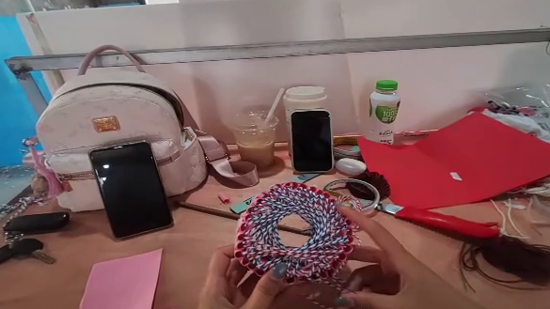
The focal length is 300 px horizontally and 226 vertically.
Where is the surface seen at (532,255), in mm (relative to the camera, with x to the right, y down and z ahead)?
(297, 150, 375)

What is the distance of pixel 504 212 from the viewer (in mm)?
463

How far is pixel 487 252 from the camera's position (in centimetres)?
39.1

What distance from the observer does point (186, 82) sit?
60.8cm

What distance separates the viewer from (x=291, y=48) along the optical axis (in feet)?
1.740

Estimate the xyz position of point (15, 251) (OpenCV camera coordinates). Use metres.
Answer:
(-0.349, 0.167, 0.437)

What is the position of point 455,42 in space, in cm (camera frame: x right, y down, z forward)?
(37.8, -31.1, 57.6)

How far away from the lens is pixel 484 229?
1.328 ft

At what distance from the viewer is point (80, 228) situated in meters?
0.470

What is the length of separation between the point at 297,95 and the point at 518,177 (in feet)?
1.352

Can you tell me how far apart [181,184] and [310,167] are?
363 mm

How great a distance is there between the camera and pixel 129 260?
0.410m

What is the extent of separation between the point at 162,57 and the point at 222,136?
0.261 metres

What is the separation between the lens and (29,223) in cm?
47.9

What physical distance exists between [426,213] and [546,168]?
26.3 cm

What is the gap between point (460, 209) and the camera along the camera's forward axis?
1.562ft
